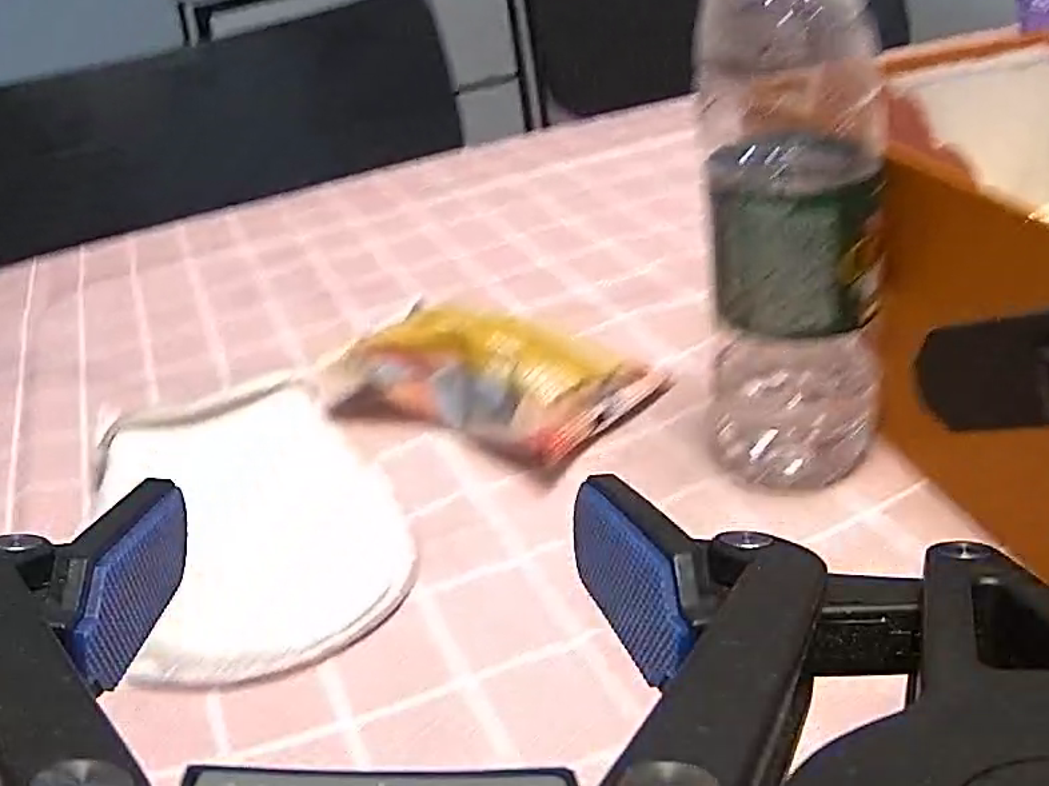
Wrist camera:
From the camera's view, does the yellow snack packet sit to the right or to the left of the white soft mitt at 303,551? Answer in JSON.
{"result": "right"}
In the wrist camera's frame, what's the left/right, up/down and forward/back translation from the orange-rimmed box at 1044,118 to the white soft mitt at 303,551? (Unit: inches) Positive means right and up and forward. Answer in JSON.
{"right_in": -15.2, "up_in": -7.3, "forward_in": -3.5}
Looking at the gripper camera image, is the yellow snack packet wider than 4 inches? Answer in JSON.
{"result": false}
Should the yellow snack packet go down or up in the frame in order to reach the white soft mitt? Answer in JSON.
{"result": "down"}
